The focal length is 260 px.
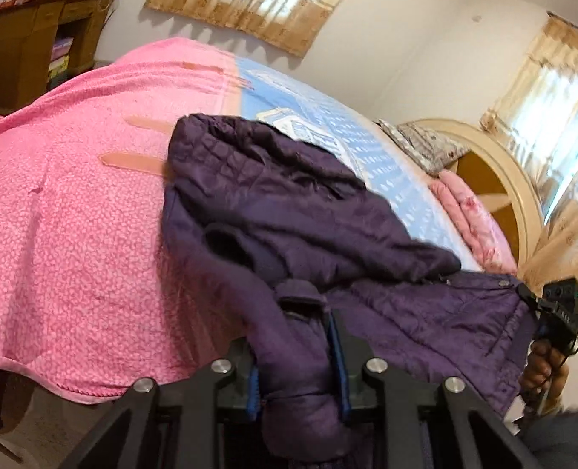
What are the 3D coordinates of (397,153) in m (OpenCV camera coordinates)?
(0.595, -0.456, 1.317)

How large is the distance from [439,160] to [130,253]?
1800mm

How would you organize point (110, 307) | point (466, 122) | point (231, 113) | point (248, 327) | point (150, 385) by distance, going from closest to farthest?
1. point (150, 385)
2. point (248, 327)
3. point (110, 307)
4. point (231, 113)
5. point (466, 122)

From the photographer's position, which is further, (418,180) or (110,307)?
(418,180)

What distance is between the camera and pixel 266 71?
116.9 cm

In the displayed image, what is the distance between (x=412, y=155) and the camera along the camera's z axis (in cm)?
147.6

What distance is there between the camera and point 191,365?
0.563 feet

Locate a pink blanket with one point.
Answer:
[59,216]

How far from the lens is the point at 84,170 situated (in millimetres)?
233

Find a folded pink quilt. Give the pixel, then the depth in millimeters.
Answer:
(473, 216), 946 millimeters

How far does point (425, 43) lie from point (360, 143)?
2185 millimetres

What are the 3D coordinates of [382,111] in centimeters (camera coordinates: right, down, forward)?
(95.7, -129.6, 238.1)

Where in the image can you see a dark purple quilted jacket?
(289, 199)

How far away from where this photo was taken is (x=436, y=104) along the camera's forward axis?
1779 millimetres

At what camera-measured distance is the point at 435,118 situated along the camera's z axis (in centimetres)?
174.6

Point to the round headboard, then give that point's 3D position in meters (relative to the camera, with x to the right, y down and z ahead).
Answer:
(515, 182), at (1.374, -0.349, 1.126)

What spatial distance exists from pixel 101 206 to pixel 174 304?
13.3cm

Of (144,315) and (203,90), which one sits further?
(203,90)

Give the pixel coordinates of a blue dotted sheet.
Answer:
(375,148)

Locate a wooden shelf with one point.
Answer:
(30,46)

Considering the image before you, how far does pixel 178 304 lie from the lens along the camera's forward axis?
0.200 metres

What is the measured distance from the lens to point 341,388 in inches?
2.59

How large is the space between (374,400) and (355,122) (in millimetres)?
1437
